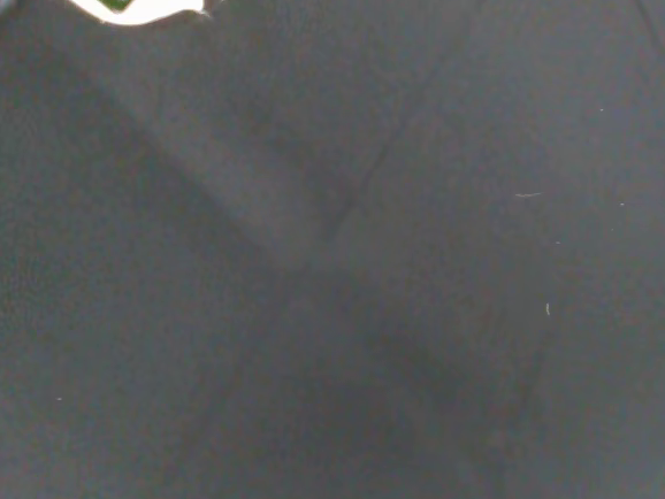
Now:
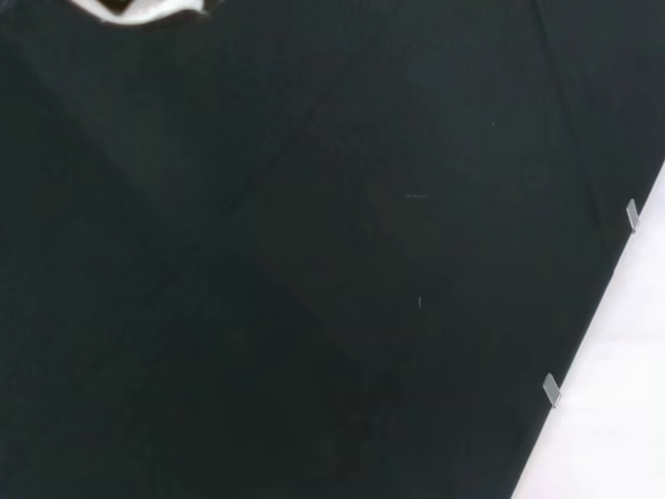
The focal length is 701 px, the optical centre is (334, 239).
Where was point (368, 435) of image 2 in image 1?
[512, 457]
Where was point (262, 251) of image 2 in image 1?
[372, 268]
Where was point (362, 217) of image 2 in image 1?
[473, 223]
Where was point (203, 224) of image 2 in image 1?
[307, 247]
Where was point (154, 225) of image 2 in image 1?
[260, 252]
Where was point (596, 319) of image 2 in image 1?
out of view
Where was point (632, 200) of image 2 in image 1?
out of view
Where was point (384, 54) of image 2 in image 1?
[473, 51]
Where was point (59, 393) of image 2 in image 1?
[186, 432]
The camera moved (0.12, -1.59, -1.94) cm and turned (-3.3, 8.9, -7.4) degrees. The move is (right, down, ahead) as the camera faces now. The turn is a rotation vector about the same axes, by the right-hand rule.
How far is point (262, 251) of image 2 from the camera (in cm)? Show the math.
Match in image 1: (372, 268)
Lens distortion: small
With the camera's turn undone = (372, 268) rotated by (3.3, -8.9, 7.4) degrees = (262, 225)
Parallax in y = 225 - 251 = -26 px
Pixels from centre = 225 - 239 = -14 px
Depth = (focal length × move down - pixels from centre × move ahead) / parallax = (701 × (-1.59) - (-14) × (-1.94)) / (-26) = (-1114.59 - 27.16) / (-26) = -1141.75 / (-26) = 43.9 cm
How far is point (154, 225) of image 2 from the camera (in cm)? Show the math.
Match in image 1: (260, 252)
Lens distortion: small
With the camera's turn undone = (260, 252) rotated by (3.3, -8.9, 7.4) degrees = (149, 194)
Parallax in y = 194 - 225 = -31 px
Pixels from centre = 194 - 239 = -45 px
Depth = (focal length × move down - pixels from centre × move ahead) / parallax = (701 × (-1.59) - (-45) × (-1.94)) / (-31) = (-1114.59 - 87.3) / (-31) = -1201.89 / (-31) = 38.8 cm
